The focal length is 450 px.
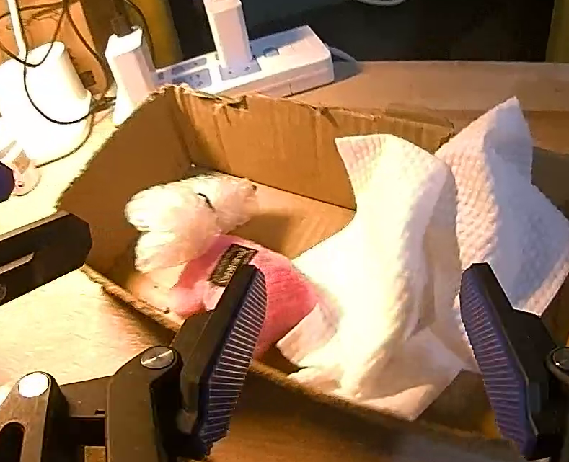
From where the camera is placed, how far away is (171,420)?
0.075m

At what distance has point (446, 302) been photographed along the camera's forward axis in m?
0.169

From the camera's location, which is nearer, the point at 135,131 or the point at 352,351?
the point at 352,351

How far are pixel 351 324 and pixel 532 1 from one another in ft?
2.675

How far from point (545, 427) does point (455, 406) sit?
0.419ft

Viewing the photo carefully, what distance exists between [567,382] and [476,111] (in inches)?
11.00

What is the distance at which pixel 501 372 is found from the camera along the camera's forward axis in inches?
3.18

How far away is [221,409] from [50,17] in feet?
1.370

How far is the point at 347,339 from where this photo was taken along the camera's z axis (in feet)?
0.610

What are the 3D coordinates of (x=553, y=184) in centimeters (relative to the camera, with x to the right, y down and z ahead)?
(12.3, -1.8, 17.8)

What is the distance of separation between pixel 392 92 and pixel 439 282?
0.704 feet

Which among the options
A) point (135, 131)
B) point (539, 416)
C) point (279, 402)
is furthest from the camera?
point (135, 131)

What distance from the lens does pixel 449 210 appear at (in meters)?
0.176

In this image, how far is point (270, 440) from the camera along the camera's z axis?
19.1 centimetres

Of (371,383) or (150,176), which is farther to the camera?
(150,176)

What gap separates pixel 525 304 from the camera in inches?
6.39

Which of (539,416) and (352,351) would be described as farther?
(352,351)

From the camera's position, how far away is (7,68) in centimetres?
34.8

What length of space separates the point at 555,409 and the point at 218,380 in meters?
0.064

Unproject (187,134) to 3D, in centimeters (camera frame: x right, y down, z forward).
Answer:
(-6.6, -6.2, 28.9)

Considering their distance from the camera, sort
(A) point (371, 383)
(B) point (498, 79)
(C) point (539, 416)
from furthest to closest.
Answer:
(B) point (498, 79), (A) point (371, 383), (C) point (539, 416)

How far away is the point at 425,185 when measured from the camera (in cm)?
17.7

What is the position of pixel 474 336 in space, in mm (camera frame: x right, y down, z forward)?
(46, 28, 101)
